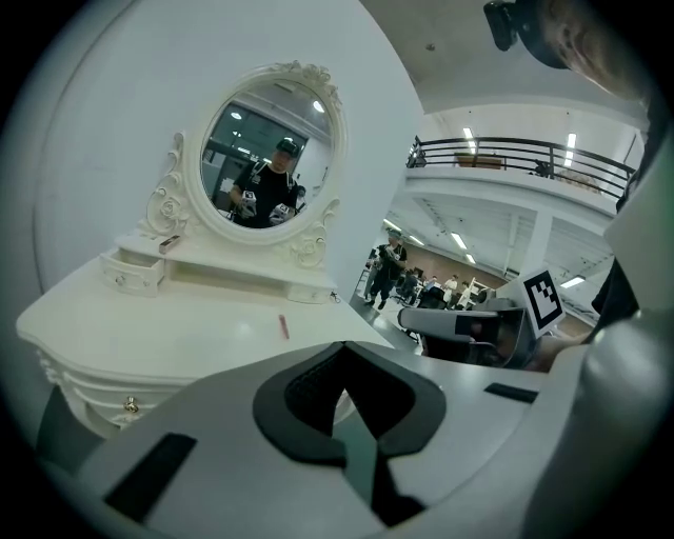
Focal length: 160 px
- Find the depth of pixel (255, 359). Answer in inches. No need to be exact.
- around 11 in
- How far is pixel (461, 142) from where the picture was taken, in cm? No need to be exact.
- around 206 cm
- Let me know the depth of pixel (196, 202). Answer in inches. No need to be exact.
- around 15 in
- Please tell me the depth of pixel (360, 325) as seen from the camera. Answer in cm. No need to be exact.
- around 58 cm
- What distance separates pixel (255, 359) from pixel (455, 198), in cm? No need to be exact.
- around 314 cm
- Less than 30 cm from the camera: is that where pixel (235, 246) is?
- no
